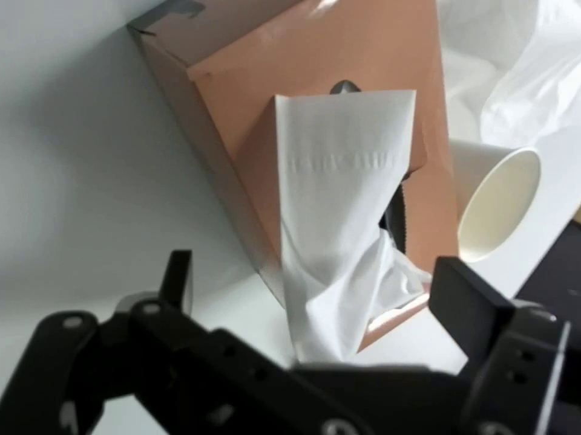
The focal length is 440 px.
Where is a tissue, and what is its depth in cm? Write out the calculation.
Pixel: (343, 180)
Edges: (349, 92), (356, 352)
Size in pixels = √((356 - 349)² + (352 - 92)²) = 260 px
Real size ≈ 11.4 cm
Distance from the camera = focal length × real size / size in pixels = 440 × 11.4 / 260 = 19.3 cm
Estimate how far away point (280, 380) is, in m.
0.083
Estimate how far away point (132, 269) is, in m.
0.343
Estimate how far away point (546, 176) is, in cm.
50.0
